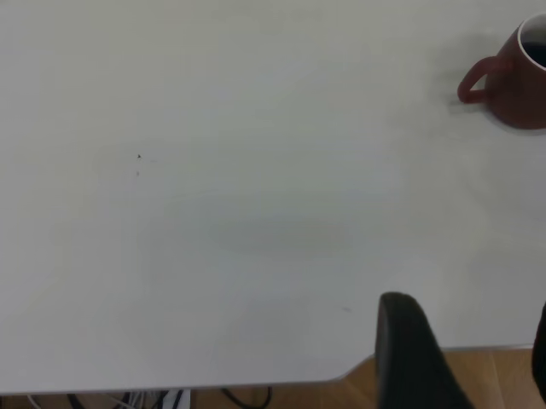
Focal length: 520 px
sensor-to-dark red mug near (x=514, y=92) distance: 19.9 inches
